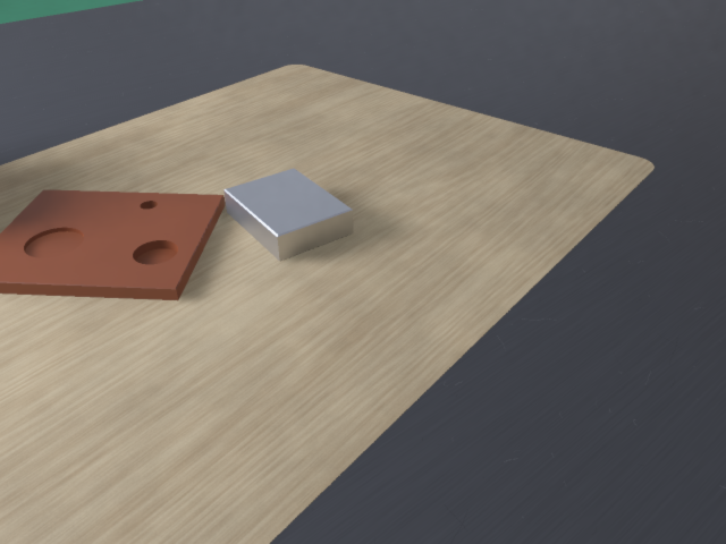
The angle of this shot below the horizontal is 35°.
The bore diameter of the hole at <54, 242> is 0.04m.
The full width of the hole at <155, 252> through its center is 0.03m.
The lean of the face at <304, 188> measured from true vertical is 90°.
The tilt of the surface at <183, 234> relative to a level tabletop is 0°.
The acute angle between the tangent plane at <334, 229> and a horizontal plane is 90°.
